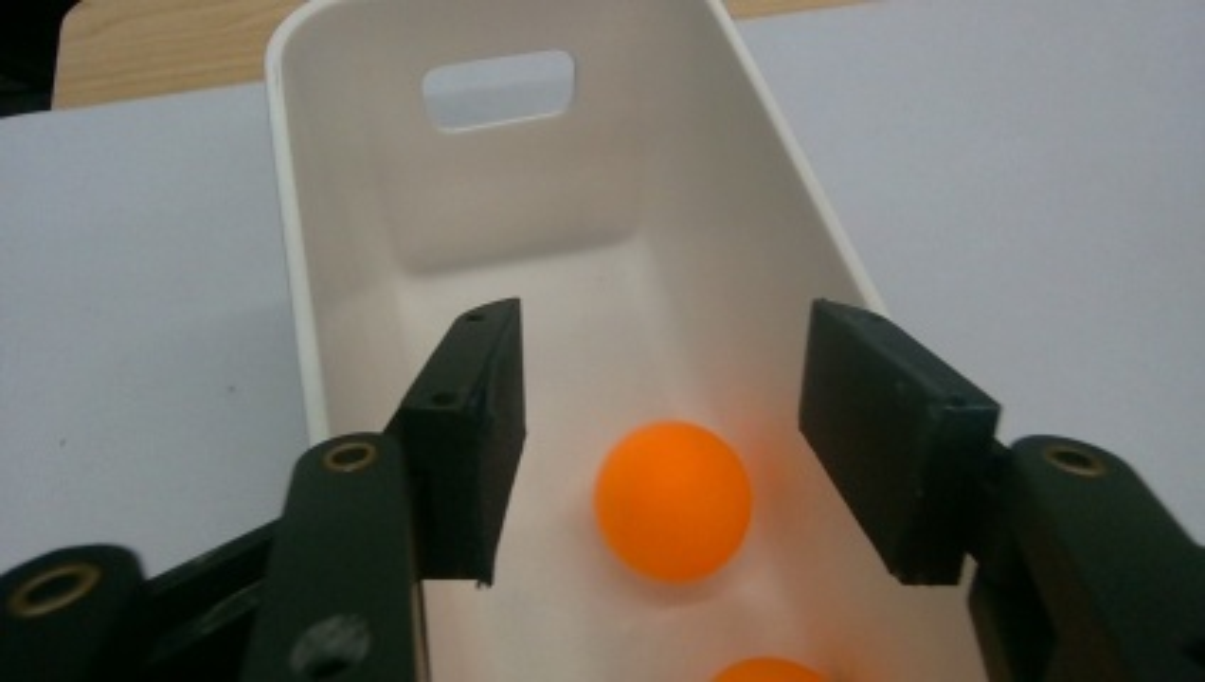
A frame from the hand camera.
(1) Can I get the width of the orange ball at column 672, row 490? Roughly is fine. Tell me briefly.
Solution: Approximately 0.04 meters.
